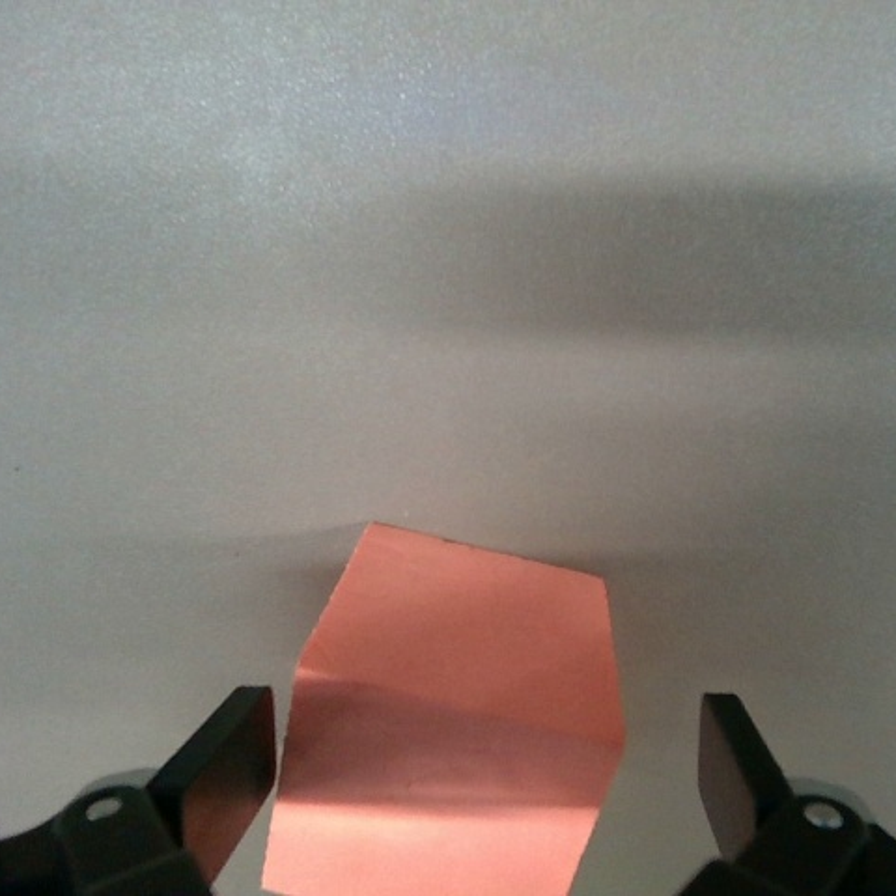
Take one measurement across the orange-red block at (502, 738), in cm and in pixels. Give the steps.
Physical size ≈ 5.9 cm
Endpoints: (293, 703), (619, 758)
Size in the image = √((619 − 293)² + (758 − 703)²) = 331 px
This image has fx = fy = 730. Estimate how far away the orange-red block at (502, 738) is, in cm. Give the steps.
Depth = focal length × physical size / size in the image = 730 × 5.9 / 331 = 13.0 cm
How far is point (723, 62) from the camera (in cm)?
14.5
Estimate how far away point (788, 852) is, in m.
0.10
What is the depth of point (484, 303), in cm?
16.2
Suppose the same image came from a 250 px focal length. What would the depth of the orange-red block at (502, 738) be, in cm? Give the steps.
Depth = focal length × physical size / size in the image = 250 × 5.9 / 331 = 4.5 cm
